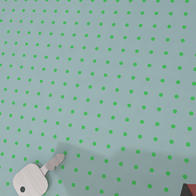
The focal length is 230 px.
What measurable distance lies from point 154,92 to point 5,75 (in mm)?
113

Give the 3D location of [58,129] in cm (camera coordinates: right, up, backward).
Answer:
(-2.7, -2.2, -16.3)

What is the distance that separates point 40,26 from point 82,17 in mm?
35

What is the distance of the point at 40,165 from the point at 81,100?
5.3 centimetres

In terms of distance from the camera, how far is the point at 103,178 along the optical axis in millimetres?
150

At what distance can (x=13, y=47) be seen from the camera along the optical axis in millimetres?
184

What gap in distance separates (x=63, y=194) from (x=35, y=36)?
11.9 centimetres

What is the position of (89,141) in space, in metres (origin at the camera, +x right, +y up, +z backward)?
(-0.006, -0.030, -0.157)

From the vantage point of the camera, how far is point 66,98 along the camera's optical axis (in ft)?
0.55

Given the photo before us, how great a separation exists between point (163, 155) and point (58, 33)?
115mm

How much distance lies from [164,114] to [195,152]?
2.8 cm

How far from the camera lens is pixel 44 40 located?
0.18 metres

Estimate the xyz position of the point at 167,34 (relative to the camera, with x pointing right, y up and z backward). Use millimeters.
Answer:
(47, 43, -160)

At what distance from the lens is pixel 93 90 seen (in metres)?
0.16

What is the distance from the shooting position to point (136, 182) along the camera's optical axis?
0.479 feet

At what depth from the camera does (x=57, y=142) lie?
0.528ft

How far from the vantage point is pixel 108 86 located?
0.530 feet

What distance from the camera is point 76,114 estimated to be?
16.2 centimetres
